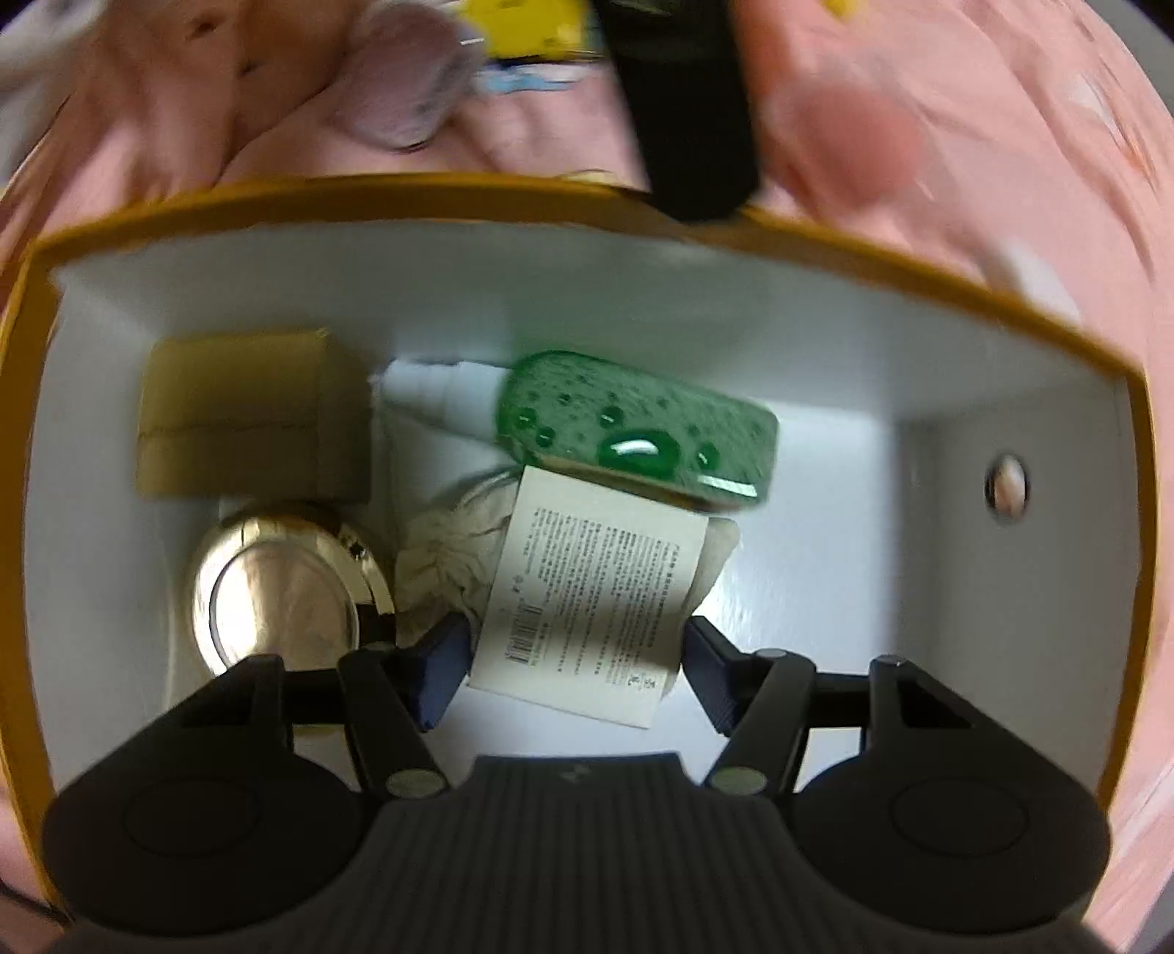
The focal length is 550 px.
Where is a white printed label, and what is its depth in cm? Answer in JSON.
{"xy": [588, 595], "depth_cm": 14.9}
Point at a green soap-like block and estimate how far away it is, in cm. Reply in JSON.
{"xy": [639, 434], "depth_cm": 15.3}
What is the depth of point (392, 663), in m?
0.10
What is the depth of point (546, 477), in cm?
15.4
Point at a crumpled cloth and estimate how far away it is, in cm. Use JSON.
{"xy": [448, 551], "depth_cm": 16.3}
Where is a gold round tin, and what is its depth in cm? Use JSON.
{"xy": [283, 588], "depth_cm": 15.6}
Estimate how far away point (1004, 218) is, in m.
0.17
